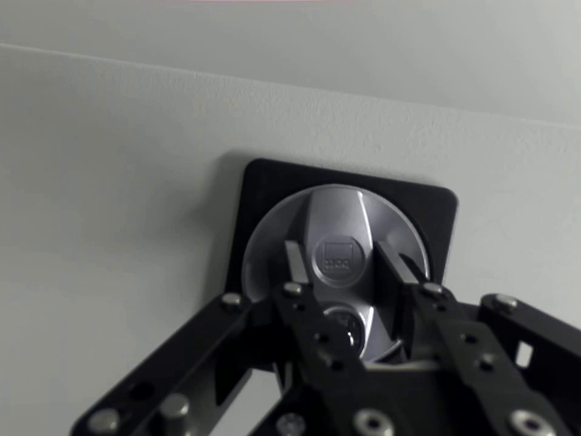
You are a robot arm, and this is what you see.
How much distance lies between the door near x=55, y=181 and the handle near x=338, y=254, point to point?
14.5 cm
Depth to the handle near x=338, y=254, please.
17.9 cm
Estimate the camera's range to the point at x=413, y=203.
21.8 cm
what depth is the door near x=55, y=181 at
20.1 cm
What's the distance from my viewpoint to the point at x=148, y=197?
20.9 cm
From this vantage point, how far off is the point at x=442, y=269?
22.2 cm
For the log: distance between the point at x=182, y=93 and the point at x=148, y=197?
5.6 cm
